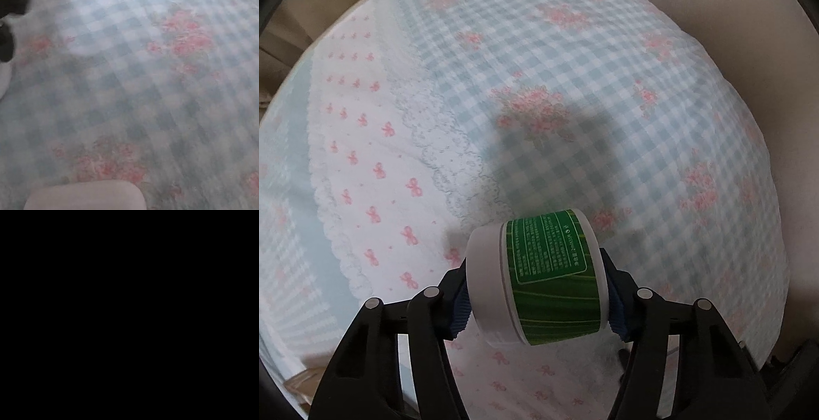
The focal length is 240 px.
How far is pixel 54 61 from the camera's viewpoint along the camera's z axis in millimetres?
157

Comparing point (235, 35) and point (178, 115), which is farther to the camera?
point (235, 35)

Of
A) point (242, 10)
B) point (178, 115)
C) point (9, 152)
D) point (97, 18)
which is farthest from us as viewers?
point (242, 10)

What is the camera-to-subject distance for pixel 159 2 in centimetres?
19.8

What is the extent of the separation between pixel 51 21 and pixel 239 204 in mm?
181

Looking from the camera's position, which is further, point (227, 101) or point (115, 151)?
point (227, 101)

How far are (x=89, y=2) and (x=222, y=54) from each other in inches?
4.39

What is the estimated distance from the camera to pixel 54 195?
104 millimetres

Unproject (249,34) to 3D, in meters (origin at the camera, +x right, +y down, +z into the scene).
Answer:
(0.111, -0.070, 0.199)

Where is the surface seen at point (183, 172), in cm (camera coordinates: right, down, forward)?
(3.2, 3.8, 13.5)

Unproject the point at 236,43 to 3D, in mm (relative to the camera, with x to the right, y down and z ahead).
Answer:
(93, -56, 191)

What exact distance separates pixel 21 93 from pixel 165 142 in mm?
95

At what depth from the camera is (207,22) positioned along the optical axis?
0.644 ft

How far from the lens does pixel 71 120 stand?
0.140 m

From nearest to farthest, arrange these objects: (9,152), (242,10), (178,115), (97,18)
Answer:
(9,152), (178,115), (97,18), (242,10)

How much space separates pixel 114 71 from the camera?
159 millimetres

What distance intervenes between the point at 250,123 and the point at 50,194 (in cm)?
13.9

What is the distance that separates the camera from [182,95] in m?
0.158

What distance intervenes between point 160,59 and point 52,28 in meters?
0.081

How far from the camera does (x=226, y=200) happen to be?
0.430 ft

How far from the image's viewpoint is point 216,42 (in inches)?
7.34

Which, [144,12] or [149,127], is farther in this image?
[144,12]

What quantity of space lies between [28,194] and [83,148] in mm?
41
